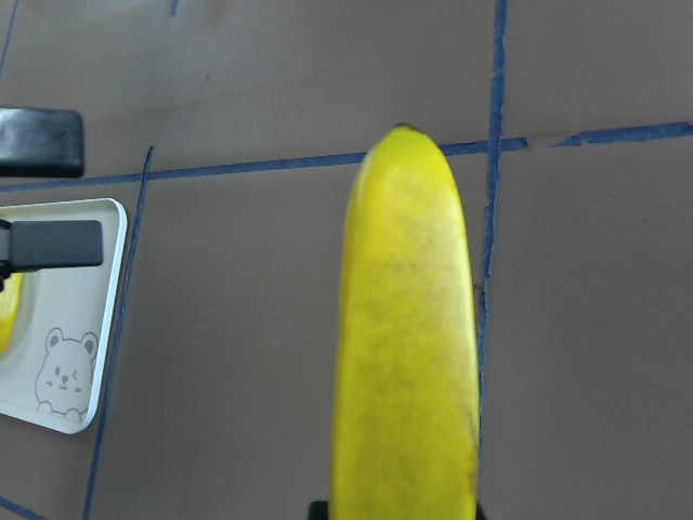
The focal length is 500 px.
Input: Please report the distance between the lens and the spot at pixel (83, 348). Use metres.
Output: 0.576 metres.
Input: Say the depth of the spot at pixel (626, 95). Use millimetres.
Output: 348 millimetres.
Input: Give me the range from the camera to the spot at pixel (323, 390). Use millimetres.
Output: 419 millimetres.
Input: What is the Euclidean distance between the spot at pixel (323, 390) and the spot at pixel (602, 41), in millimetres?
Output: 342 millimetres.
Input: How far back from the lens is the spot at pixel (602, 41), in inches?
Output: 14.3 inches.
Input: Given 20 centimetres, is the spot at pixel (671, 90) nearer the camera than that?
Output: No.
